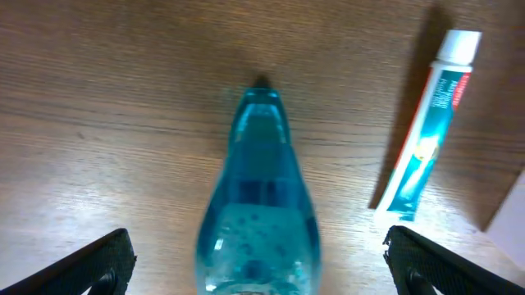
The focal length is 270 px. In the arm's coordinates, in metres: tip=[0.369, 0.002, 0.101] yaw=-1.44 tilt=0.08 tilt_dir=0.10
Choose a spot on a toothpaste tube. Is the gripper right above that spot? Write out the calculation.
Toothpaste tube: pixel (451, 70)
Going straight down, the gripper lands at: (262, 138)
Error right in the image: about 0.115 m
Error up in the image: about 0.053 m
Image right, in the arm's axes = (cos(yaw), sin(yaw)) = (cos(-1.44), sin(-1.44)) = (0.130, -0.991)
Image up, in the arm's axes = (-sin(yaw), cos(yaw)) = (0.991, 0.130)
Move = error right * image right + error up * image up = 0.115 * (0.130, -0.991) + 0.053 * (0.991, 0.130) = (0.067, -0.107) m
Target = tip + move = (0.369, 0.002) + (0.067, -0.107) = (0.436, -0.105) m
Length of the move = sqrt(0.067^2 + (-0.107)^2) = 0.126 m
Lined up (within 0.02 m)? 0.126 >= 0.02, so no
